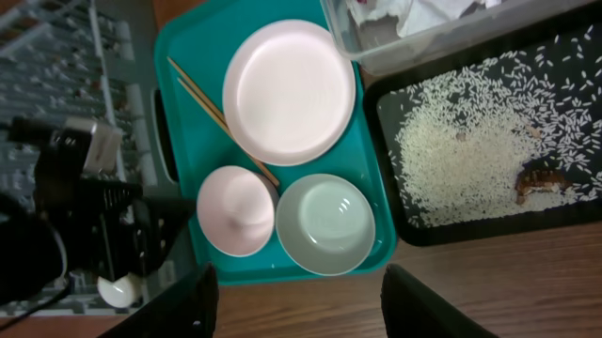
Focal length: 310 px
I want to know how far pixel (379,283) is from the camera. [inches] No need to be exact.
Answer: 15
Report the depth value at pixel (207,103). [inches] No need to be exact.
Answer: 18
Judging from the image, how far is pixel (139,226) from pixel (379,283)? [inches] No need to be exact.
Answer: 11
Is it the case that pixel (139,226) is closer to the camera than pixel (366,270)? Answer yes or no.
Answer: Yes.
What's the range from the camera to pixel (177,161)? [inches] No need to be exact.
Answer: 19
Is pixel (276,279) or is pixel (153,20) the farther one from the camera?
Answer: pixel (153,20)
